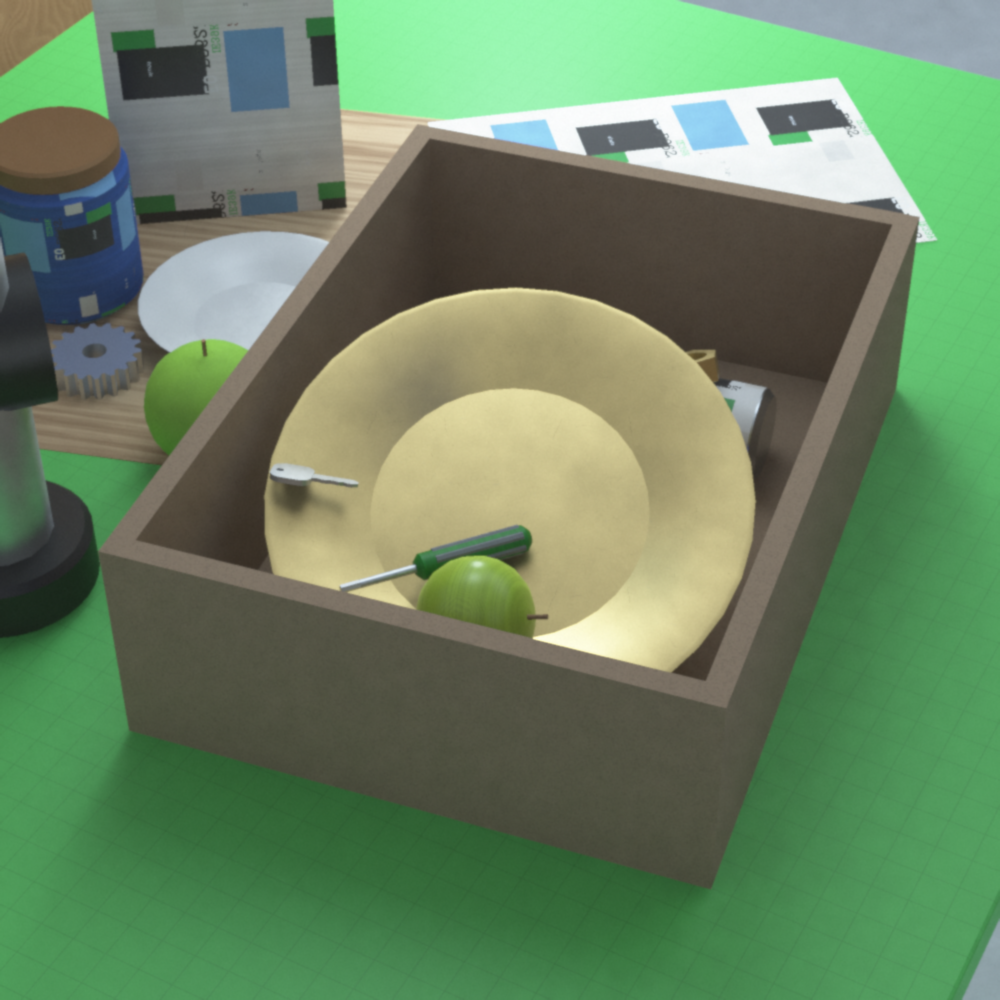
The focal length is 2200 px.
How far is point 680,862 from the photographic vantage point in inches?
39.78

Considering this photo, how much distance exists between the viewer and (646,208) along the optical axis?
1266 mm

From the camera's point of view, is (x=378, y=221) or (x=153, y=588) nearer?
(x=153, y=588)

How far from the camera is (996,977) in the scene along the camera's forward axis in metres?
1.973

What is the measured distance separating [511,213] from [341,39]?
1.260ft

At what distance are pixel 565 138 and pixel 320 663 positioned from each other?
0.611 meters

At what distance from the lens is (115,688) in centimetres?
111.7

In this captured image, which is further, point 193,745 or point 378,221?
point 378,221

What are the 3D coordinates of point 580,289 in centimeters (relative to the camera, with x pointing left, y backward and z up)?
(-4.8, -131.9, 12.6)

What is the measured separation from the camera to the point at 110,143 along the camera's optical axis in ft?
4.286

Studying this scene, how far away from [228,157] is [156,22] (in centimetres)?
10.5

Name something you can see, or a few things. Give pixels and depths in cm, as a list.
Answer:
- gear (97, 361): 129.9 cm
- plate (529, 453): 112.9 cm

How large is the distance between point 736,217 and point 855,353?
0.513ft

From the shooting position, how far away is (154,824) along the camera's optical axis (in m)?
1.048

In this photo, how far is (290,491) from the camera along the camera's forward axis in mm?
1111

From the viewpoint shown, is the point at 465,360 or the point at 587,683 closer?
the point at 587,683

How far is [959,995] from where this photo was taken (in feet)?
3.238

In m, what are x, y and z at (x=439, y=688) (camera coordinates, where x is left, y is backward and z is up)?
(0.027, -0.993, -0.085)
